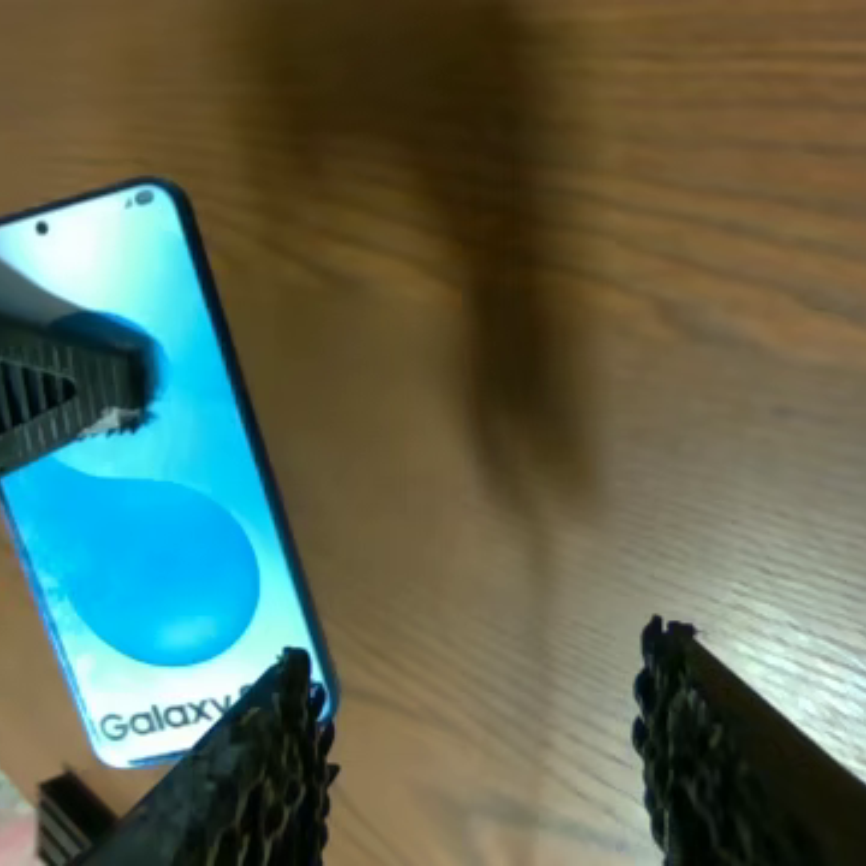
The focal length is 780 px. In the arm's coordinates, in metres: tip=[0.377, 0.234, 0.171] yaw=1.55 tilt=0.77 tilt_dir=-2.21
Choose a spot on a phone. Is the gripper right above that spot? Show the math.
Phone: pixel (143, 513)
Going straight down, the gripper lands at: (824, 544)
Gap right in the picture ≈ -0.139 m
Gap up in the picture ≈ 0.010 m
Picture right, in the arm's axes = (cos(yaw), sin(yaw)) = (cos(1.55), sin(1.55)) = (0.021, 1.000)
Picture up, in the arm's axes = (-sin(yaw), cos(yaw)) = (-1.000, 0.021)
Move = gap right × picture right + gap up × picture up = -0.139 × (0.021, 1.000) + 0.010 × (-1.000, 0.021) = (-0.013, -0.139) m
Target = tip + move = (0.377, 0.234) + (-0.013, -0.139) = (0.364, 0.095) m
Distance to move = √((-0.013)² + (-0.139)²) = 0.140 m
Lined up (within 0.02 m)? 0.140 ≥ 0.02, so no
